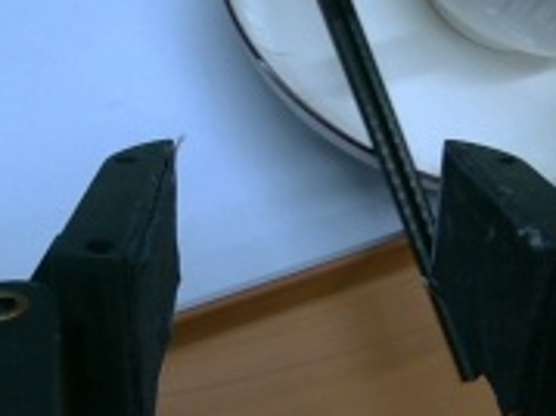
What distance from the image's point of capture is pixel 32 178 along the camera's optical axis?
206 mm

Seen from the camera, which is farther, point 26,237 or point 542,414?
point 26,237

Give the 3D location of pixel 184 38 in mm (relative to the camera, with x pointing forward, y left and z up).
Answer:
(244, 34, 62)

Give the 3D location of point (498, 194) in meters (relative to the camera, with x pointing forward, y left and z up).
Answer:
(0.093, -0.030, 0.002)

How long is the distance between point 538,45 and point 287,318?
12.7cm

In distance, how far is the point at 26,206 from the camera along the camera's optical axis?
0.20m

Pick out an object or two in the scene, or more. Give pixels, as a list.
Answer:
- chopsticks (343, 23)

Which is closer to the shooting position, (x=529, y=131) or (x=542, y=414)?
(x=542, y=414)

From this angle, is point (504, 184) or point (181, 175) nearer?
point (504, 184)

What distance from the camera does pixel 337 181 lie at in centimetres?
23.1

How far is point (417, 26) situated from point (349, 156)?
6.4 centimetres

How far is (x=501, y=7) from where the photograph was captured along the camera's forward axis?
0.22m

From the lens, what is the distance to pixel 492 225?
0.09 meters

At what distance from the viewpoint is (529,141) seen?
246mm

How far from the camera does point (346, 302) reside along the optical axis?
205mm

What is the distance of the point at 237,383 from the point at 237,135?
85 millimetres

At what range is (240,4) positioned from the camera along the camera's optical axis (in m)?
0.22

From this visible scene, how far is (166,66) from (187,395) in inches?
4.52
